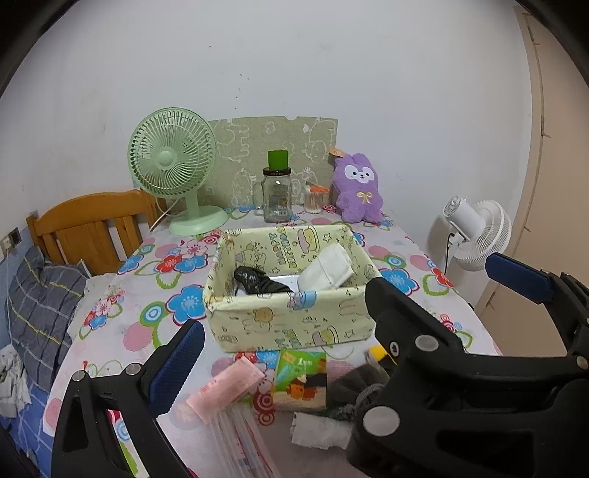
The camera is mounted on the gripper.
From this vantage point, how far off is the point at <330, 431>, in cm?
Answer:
16.8 centimeters
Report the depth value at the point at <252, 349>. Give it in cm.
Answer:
25.5 centimeters
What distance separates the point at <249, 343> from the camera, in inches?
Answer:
9.7 inches
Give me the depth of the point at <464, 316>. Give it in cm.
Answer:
30.4 centimeters
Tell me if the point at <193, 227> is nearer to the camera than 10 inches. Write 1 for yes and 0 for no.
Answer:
0
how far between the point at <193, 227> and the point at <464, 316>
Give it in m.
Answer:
0.627 meters
